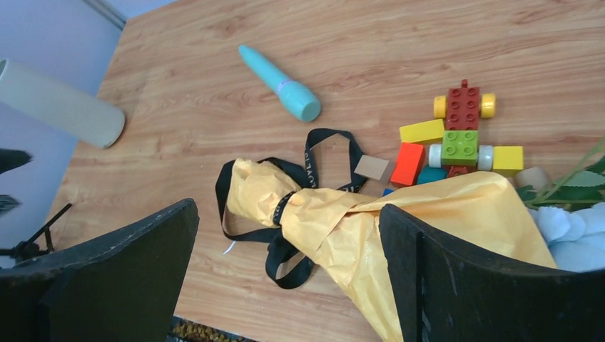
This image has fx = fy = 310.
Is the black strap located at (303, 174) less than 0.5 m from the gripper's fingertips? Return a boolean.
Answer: True
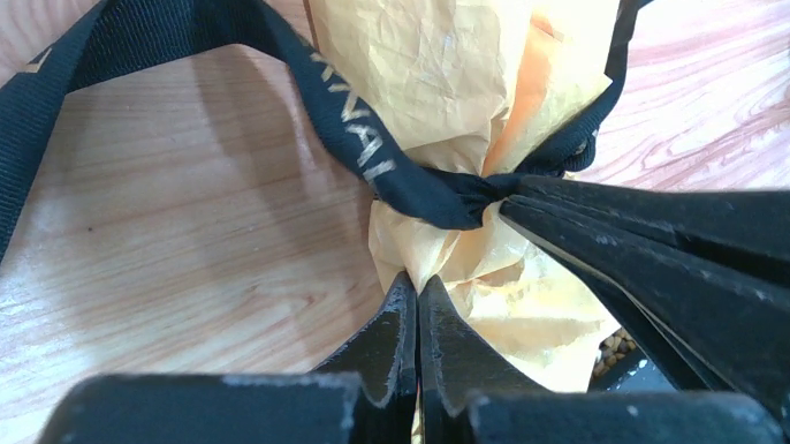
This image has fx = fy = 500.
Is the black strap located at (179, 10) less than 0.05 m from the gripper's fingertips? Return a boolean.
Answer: False
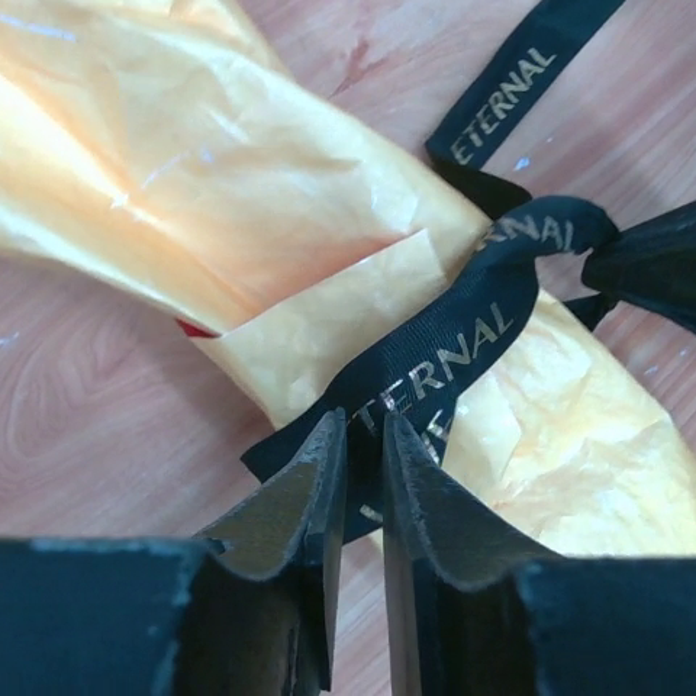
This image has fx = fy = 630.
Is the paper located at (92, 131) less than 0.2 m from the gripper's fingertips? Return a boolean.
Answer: True
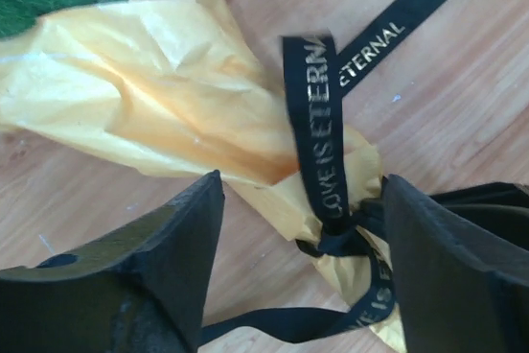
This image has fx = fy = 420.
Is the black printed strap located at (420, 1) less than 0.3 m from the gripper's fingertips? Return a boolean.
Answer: True
